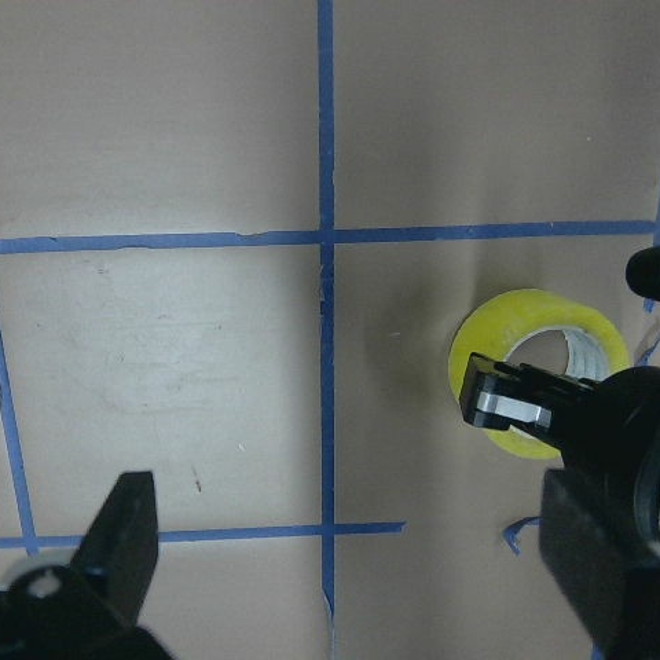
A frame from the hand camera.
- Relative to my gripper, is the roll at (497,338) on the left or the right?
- right
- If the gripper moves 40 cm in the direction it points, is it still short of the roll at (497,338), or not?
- no
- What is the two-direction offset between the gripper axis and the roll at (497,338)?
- right by 11.2 cm and down by 2.4 cm
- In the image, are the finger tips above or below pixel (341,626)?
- above
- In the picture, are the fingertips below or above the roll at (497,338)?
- below
